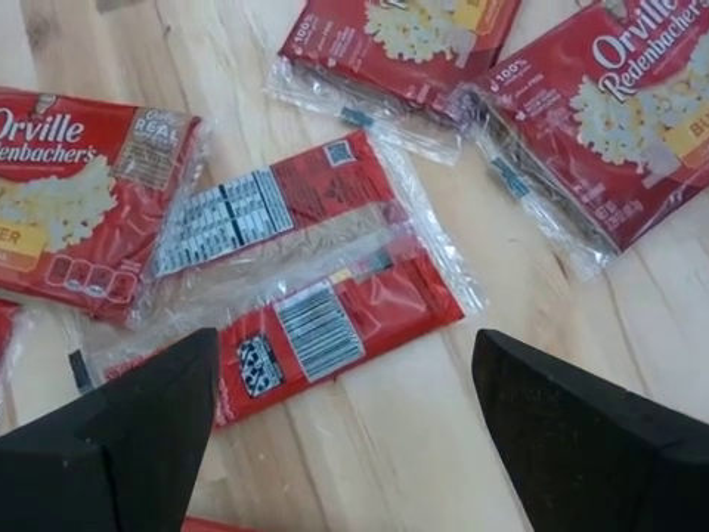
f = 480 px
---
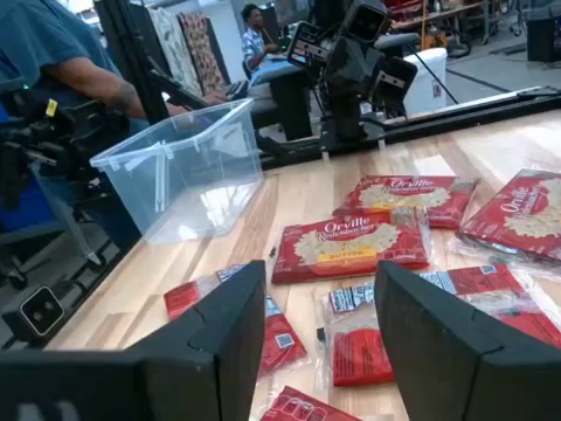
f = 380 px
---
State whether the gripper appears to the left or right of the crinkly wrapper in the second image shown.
Left.
